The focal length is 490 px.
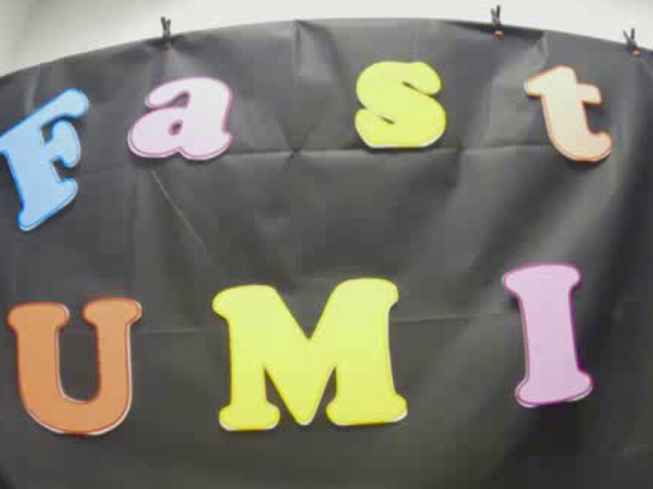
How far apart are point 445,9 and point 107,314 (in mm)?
1244

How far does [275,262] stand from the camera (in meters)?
0.935

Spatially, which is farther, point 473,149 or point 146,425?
point 473,149

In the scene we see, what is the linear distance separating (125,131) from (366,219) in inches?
23.32

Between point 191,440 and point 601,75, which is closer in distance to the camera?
point 191,440

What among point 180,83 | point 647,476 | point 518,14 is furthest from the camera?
point 518,14

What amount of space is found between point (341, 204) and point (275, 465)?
0.596 meters

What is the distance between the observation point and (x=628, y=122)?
995 millimetres

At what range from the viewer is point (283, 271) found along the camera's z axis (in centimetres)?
93.0

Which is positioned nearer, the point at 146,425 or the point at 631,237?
the point at 146,425

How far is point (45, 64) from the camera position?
107.7 centimetres

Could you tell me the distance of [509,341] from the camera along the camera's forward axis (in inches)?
33.82

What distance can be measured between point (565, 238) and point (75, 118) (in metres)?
1.163

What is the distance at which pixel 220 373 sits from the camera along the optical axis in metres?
0.860

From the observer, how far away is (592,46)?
1101 millimetres

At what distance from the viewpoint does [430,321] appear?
34.97 inches

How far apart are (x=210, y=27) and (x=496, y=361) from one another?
1.171 m

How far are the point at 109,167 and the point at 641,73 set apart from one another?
139.0cm

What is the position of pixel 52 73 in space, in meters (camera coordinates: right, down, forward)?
(-0.730, -0.553, 1.058)

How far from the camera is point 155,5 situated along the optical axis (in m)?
1.298

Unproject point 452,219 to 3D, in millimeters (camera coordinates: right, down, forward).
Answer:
(255, -63, 953)

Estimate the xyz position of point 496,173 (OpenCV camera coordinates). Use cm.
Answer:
(35.6, -18.3, 97.3)

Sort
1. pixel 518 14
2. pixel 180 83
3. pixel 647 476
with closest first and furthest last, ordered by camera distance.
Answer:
pixel 647 476
pixel 180 83
pixel 518 14
